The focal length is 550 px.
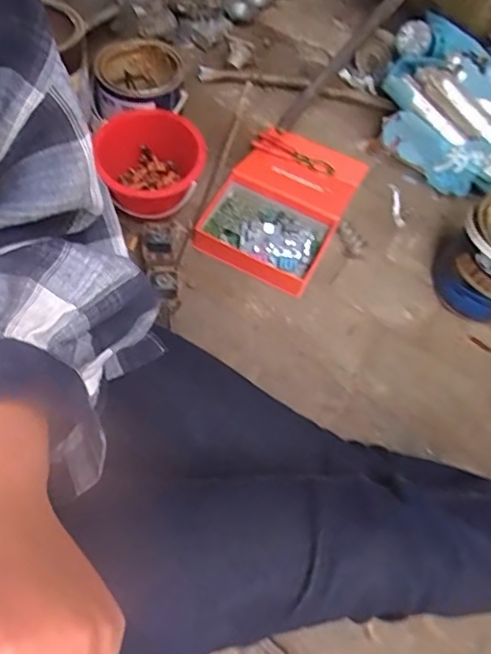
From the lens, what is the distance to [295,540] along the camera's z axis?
1.505 ft

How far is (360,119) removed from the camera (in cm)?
111.8

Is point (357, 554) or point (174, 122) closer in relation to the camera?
point (357, 554)

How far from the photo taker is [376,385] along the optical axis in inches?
33.95

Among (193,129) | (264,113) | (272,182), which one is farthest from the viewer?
(264,113)

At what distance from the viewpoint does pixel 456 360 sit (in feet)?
2.892

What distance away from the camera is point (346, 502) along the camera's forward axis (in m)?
0.494

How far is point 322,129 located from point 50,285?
3.204 feet

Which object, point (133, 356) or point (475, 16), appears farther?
point (475, 16)

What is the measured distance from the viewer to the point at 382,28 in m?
1.124

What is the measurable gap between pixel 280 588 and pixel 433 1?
1107 millimetres

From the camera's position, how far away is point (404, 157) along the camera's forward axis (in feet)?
3.490

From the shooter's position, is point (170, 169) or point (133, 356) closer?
point (133, 356)

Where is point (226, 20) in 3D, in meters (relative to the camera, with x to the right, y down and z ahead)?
(-0.042, -0.666, 1.164)

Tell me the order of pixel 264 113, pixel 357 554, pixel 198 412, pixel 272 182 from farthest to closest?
pixel 264 113
pixel 272 182
pixel 198 412
pixel 357 554

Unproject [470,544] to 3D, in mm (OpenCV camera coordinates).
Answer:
(196, 191, 506)

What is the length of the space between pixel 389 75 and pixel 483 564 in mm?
868

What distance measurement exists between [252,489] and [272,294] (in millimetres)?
477

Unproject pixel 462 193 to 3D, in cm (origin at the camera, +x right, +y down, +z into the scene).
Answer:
(39.7, -24.7, 103.3)

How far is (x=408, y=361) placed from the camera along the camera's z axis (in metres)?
0.879

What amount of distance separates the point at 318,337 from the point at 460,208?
377mm

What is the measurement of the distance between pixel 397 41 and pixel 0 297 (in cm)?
108.0

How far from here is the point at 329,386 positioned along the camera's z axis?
0.869 meters
